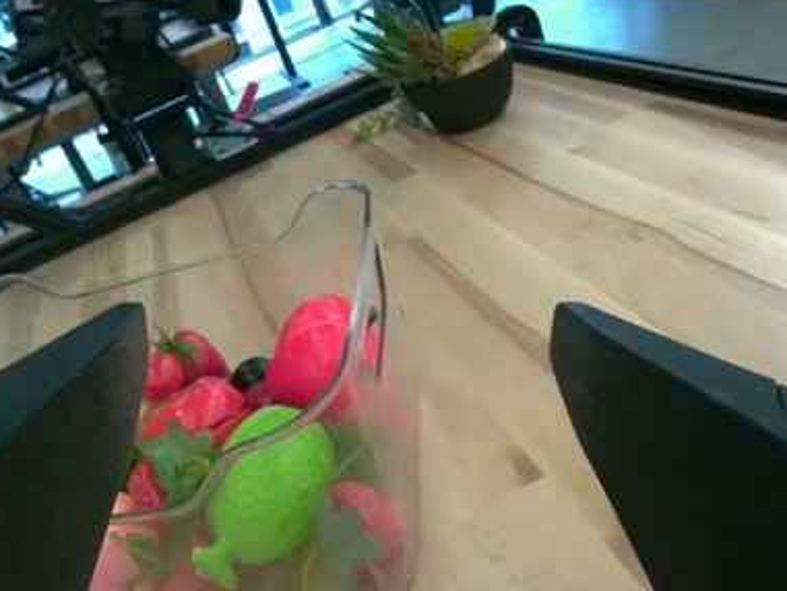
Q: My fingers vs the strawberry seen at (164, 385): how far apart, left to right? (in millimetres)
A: Estimate: 82 millimetres left.
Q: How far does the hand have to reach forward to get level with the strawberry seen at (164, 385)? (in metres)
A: It's 0.194 metres.
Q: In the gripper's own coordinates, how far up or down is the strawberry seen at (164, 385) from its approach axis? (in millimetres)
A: It's 143 millimetres down.
